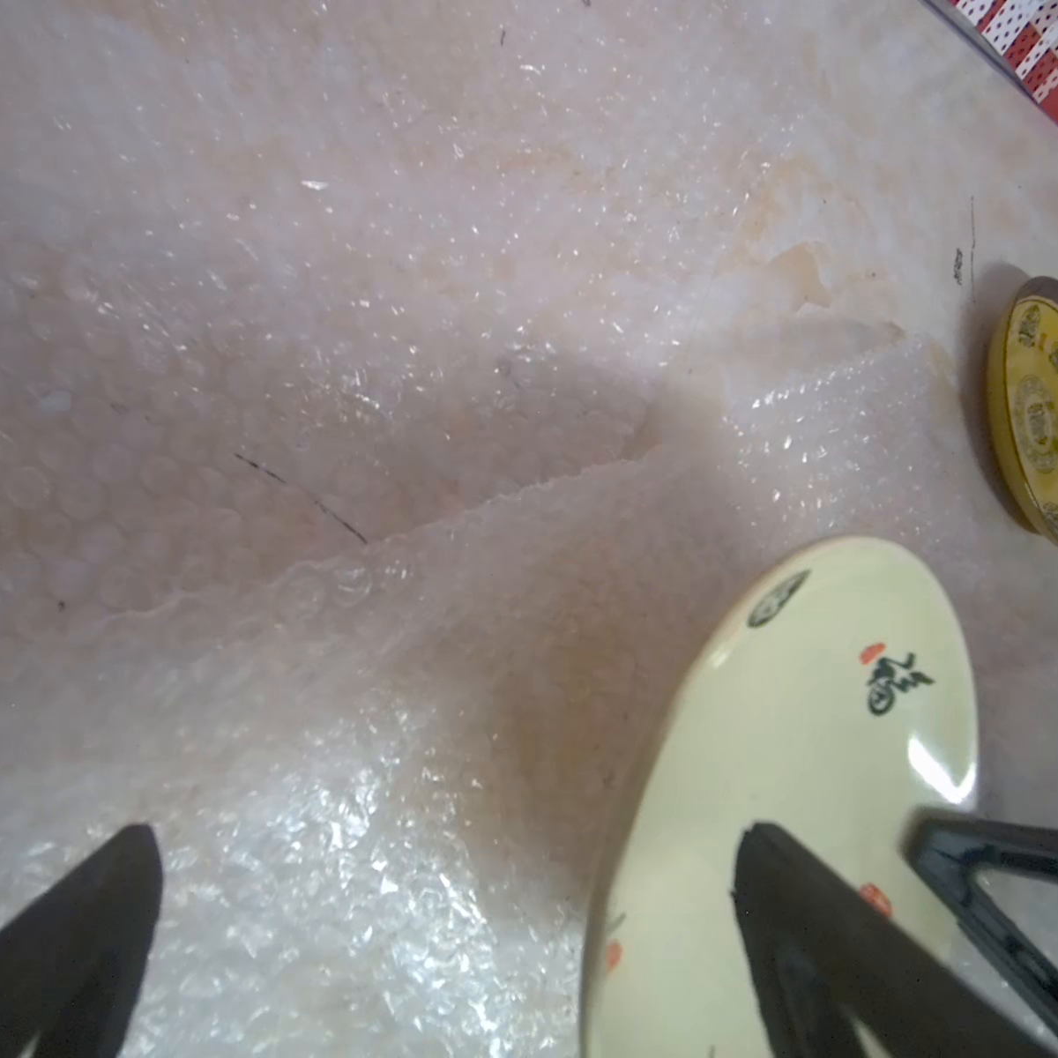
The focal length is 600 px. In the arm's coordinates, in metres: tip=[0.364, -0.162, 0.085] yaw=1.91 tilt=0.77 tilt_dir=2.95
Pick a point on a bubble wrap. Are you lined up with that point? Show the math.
Bubble wrap: at (231, 733)
Where the gripper would land, going straight down: (326, 768)
Gap right in the image: about -0.025 m
Gap up in the image: about 0.010 m
Image right, in the arm's axes = (cos(yaw), sin(yaw)) = (cos(1.91), sin(1.91)) = (-0.333, 0.943)
Image up, in the arm's axes = (-sin(yaw), cos(yaw)) = (-0.943, -0.333)
Move = gap right * image right + gap up * image up = -0.025 * (-0.333, 0.943) + 0.010 * (-0.943, -0.333) = (-0.001, -0.027) m
Goal = tip + move = (0.364, -0.162) + (-0.001, -0.027) = (0.363, -0.189) m
Distance to move = sqrt((-0.001)^2 + (-0.027)^2) = 0.027 m
Lined up (within 0.02 m)? 0.027 >= 0.02, so no
